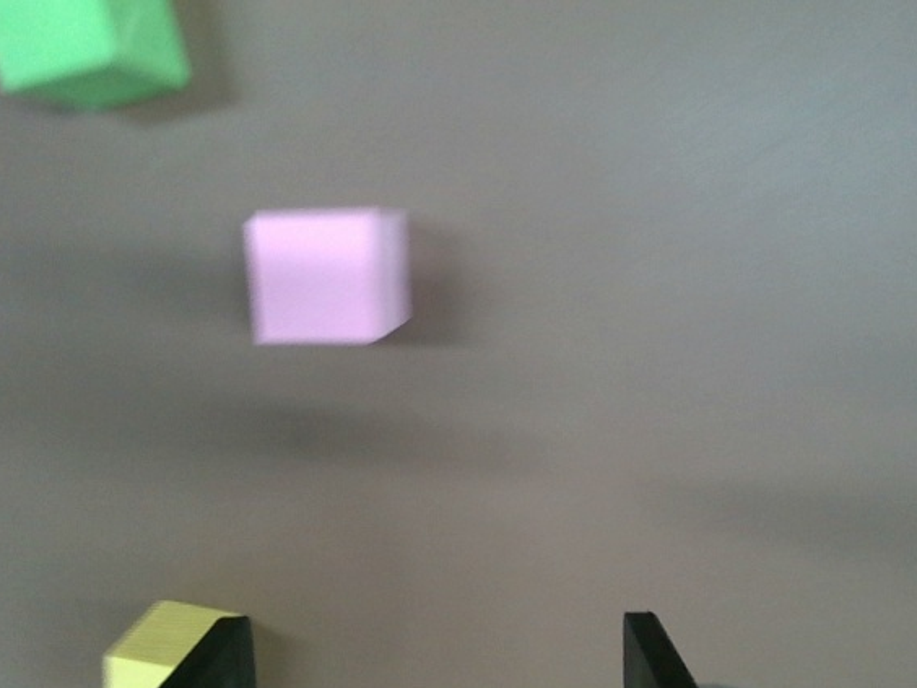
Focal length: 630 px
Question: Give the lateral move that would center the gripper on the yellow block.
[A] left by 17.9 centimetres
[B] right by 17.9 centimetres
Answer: A

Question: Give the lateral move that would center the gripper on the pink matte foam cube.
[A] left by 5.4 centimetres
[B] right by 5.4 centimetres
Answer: A

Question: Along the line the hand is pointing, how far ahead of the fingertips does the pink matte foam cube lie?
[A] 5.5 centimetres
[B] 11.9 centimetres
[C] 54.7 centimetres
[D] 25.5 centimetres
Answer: B

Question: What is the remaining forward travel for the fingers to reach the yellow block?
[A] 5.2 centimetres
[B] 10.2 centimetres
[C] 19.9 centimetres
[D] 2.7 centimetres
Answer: C

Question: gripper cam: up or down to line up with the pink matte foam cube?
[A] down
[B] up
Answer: B

